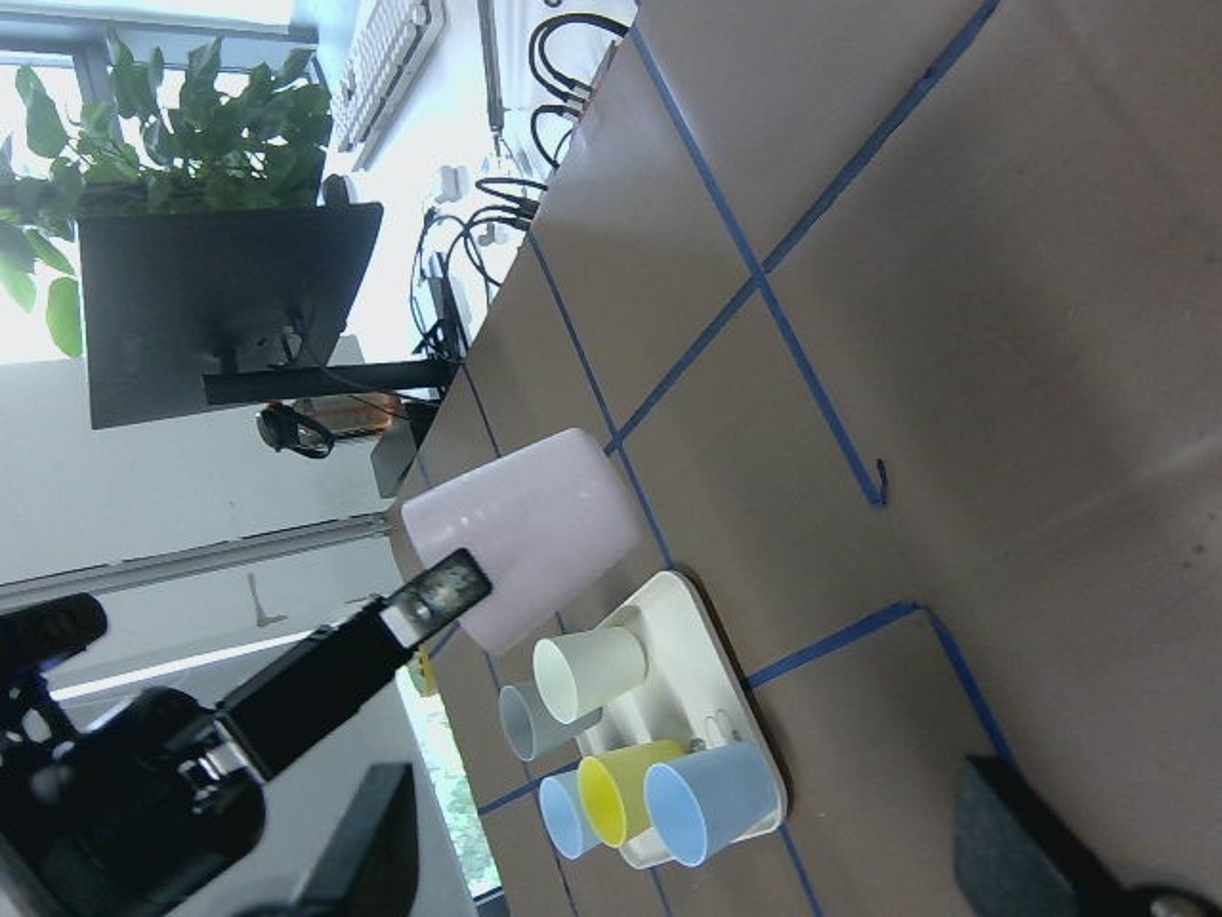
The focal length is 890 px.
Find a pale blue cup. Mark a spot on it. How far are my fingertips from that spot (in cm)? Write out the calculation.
Where the fingertips would meet: pixel (680, 778), depth ≈ 16.0 cm
Pale blue cup: pixel (707, 797), depth ≈ 64.6 cm
Forward = object depth − fingertip depth = 64.6 − 16.0 = 48.6 cm
Right of the fingertips ≈ 5.5 cm
Down from the fingertips ≈ 18.9 cm
Total distance = √(forward² + right² + down²) = √(48.6² + 5.5² + 18.9²) = 52.4 cm
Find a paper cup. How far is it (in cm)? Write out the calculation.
Pixel: (583, 669)
Edges: (539, 689), (638, 640)
Apparent size = √((638 − 539)² + (689 − 640)²) = 110 px
True size ≈ 10.5 cm
Distance from the camera = focal length × true size ÷ apparent size = 890 × 10.5 ÷ 110 = 85.0 cm
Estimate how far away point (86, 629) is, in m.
0.36
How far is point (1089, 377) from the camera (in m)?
0.43
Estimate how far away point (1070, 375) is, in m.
0.44
